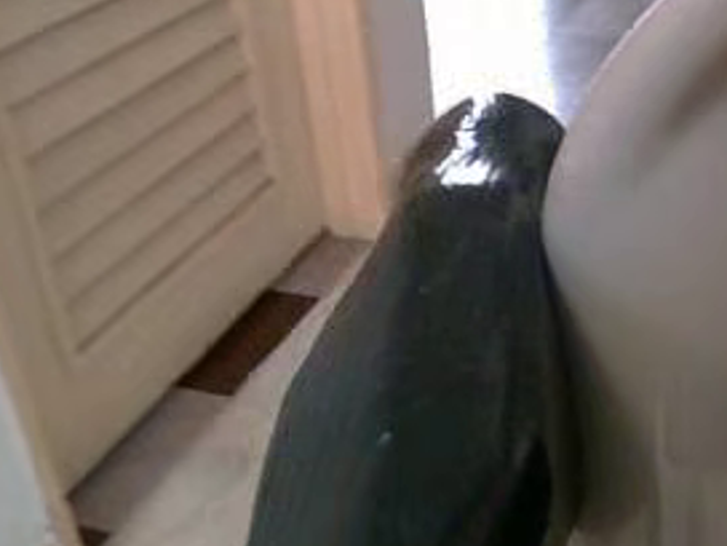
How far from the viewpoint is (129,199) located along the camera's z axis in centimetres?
120.5

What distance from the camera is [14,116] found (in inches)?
41.02

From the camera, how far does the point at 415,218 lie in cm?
7.6

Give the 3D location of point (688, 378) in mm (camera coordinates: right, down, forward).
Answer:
(21, 7, 68)

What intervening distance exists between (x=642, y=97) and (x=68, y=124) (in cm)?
109.8

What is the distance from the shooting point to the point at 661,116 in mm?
59

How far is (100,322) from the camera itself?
1192mm

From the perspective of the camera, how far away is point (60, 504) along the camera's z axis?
1057 millimetres

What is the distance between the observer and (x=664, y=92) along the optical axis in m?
0.059

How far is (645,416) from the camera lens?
71 millimetres

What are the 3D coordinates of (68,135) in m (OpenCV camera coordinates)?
(-0.283, -0.138, 1.109)

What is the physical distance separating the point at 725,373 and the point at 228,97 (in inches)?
51.18

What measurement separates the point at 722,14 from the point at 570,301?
23 mm

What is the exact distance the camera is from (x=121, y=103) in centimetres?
117.3

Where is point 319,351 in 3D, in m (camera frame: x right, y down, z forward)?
(-0.003, 0.005, 0.072)

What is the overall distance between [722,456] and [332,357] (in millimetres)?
27
